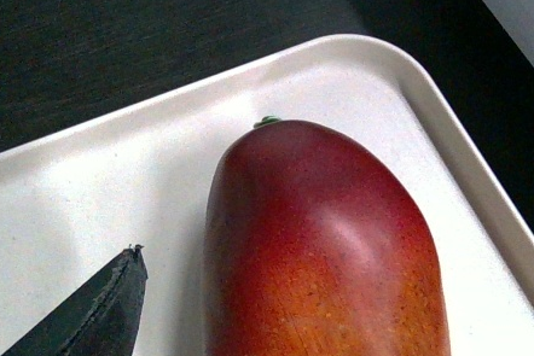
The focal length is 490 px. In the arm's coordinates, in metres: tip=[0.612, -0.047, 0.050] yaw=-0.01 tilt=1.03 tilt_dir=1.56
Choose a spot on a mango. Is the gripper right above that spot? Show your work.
Mango: pixel (320, 278)
Spot straight below the gripper: (336, 261)
Error right in the image ≈ -0.004 m
Error up in the image ≈ -0.004 m
Image right, in the arm's axes = (cos(yaw), sin(yaw)) = (cos(-0.01), sin(-0.01)) = (1.000, -0.010)
Image up, in the arm's axes = (-sin(yaw), cos(yaw)) = (0.010, 1.000)
Move = error right × image right + error up × image up = -0.004 × (1.000, -0.010) + (-0.004) × (0.010, 1.000) = (-0.004, -0.004) m
New position = tip + move = (0.612, -0.047) + (-0.004, -0.004) = (0.608, -0.051) m
Distance to move = √((-0.004)² + (-0.004)²) = 0.006 m
Lined up (within 0.02 m)? 0.006 < 0.02, so yes
